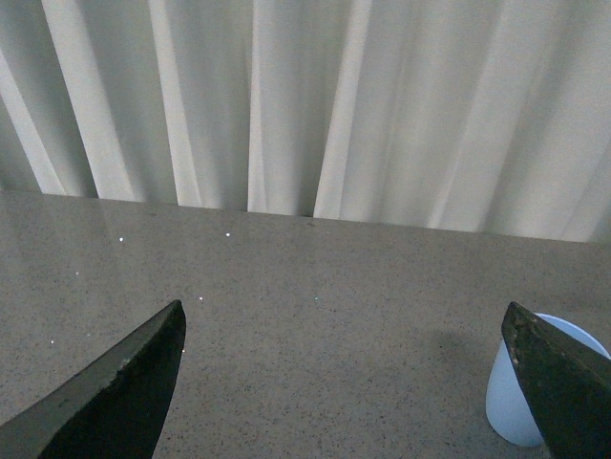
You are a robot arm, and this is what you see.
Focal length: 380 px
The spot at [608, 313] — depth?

0.490 m

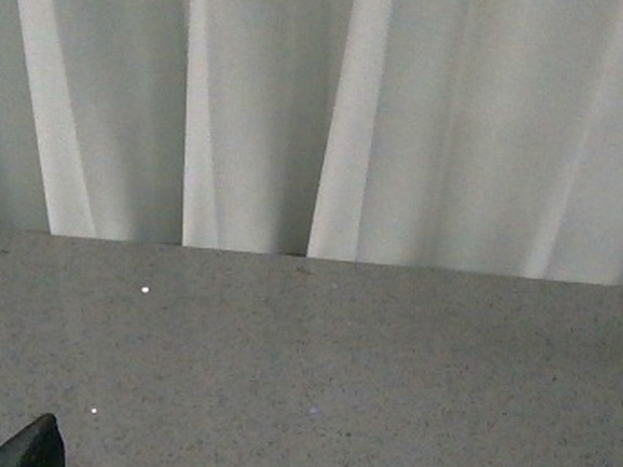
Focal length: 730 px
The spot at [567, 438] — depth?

0.479 m

